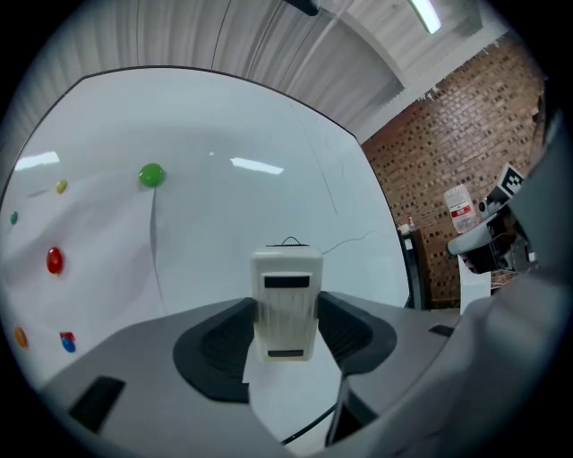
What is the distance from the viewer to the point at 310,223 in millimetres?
241

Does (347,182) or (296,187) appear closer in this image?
(296,187)

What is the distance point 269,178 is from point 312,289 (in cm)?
19.2

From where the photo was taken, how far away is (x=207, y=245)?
0.470ft

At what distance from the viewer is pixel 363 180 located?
1.553 feet

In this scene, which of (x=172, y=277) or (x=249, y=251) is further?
(x=249, y=251)

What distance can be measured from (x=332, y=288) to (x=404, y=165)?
79.04 inches

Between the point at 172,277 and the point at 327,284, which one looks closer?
the point at 172,277

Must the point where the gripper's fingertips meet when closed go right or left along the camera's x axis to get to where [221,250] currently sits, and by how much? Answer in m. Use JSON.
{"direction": "left", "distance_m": 0.085}

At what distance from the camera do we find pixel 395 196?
1483 millimetres

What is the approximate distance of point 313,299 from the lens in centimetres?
8.8

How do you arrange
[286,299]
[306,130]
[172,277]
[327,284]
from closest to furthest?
[286,299], [172,277], [327,284], [306,130]

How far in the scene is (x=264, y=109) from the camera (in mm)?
290

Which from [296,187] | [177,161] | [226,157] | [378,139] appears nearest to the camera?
[177,161]

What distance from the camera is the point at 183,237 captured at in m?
0.13

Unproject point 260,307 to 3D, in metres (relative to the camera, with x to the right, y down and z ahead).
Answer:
(-0.019, 0.058, 0.087)

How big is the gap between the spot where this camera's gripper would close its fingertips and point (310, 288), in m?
0.03

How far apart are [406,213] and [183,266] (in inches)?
81.26

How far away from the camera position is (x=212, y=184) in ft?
0.55

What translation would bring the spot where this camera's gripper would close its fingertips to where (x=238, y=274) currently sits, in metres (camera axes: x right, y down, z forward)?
(-0.065, 0.004, 0.042)

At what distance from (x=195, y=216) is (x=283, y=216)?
0.12m

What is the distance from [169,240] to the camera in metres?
0.12

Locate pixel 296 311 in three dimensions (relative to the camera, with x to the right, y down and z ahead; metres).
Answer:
(0.008, 0.061, 0.087)

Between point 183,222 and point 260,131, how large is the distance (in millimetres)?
239

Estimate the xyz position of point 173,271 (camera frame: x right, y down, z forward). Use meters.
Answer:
(-0.120, 0.048, 0.115)

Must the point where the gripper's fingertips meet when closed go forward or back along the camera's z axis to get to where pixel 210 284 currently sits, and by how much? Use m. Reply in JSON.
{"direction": "forward", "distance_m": 0.023}

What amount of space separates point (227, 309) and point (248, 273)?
0.301 ft
